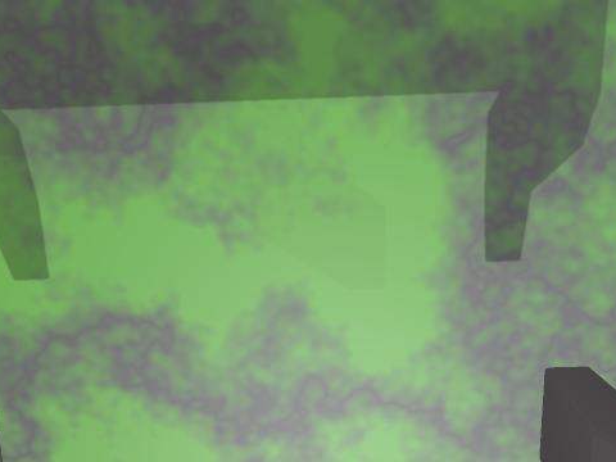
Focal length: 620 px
how far left-right is the point at x=4, y=357 relative to the hand
Use centimeters. Left 6.3 centimeters.
Project the fingertip-to-point at x=84, y=345 vector onto the approach axis: how long is it, in centimeters? 3.5 centimeters.
Measure the sideways offset of the point at x=84, y=345 from the jaws. Use centimeters. Left 4.5 centimeters.
What's the z-distance of the point at x=4, y=357 from the camera, in centimeters? 14.1 centimeters.
